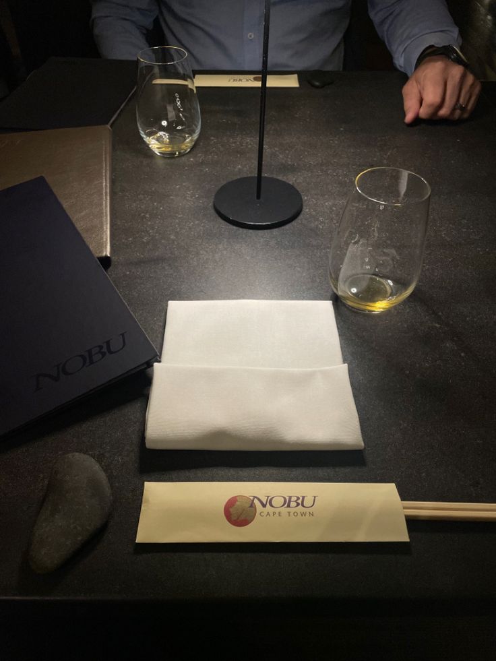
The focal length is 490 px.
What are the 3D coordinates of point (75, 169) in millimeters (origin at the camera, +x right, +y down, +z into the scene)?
(-271, -253, 777)

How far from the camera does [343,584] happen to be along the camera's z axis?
38 cm

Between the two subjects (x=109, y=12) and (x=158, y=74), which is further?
(x=109, y=12)

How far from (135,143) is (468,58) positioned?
159cm

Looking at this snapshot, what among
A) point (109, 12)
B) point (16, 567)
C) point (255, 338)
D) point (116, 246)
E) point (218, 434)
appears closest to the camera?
point (16, 567)

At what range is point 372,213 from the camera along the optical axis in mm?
523

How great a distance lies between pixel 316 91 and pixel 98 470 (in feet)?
3.03

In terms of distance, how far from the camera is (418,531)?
1.35 feet

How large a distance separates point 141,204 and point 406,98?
59cm

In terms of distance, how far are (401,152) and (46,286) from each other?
2.16ft

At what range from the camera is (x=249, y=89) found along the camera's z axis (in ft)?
3.45

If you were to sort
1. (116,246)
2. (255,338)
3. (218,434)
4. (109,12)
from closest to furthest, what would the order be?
(218,434) < (255,338) < (116,246) < (109,12)

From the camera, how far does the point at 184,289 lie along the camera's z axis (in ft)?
2.05

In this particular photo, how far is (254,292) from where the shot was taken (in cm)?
62

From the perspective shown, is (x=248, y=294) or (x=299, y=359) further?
(x=248, y=294)

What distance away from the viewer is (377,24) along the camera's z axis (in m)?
1.32

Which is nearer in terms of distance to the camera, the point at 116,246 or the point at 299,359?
the point at 299,359

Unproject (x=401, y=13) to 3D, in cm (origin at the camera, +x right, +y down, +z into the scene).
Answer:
(38, -78, 122)

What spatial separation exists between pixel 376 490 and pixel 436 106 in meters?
0.79

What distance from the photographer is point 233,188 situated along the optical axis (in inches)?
31.0

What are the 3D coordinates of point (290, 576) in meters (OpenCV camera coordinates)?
(0.03, 0.19, 0.38)

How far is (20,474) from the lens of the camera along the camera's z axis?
0.44 metres

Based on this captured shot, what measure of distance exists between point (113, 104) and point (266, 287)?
1.93ft
